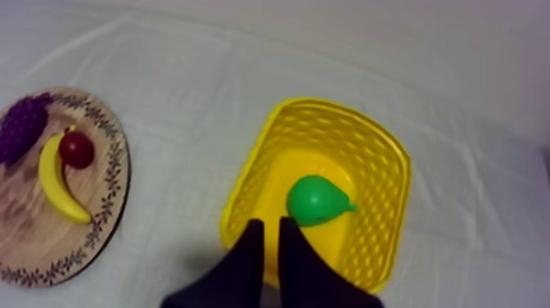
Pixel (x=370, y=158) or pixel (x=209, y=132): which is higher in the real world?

pixel (x=370, y=158)

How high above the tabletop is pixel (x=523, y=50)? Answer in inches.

6.8

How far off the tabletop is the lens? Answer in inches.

15.4

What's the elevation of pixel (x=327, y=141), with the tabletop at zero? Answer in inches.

1.4

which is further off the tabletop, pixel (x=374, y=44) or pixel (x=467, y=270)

pixel (x=374, y=44)

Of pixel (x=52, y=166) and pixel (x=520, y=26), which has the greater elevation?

pixel (x=520, y=26)

